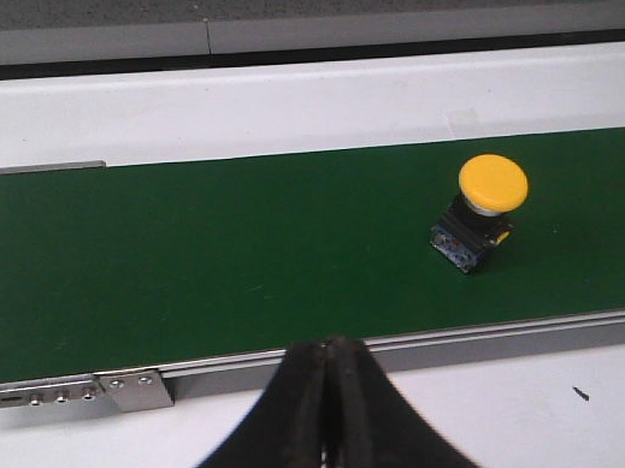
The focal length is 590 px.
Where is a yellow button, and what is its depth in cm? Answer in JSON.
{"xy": [494, 182], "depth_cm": 32.2}
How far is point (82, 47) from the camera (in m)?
0.526
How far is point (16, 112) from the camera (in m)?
0.516
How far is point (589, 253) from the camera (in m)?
0.396
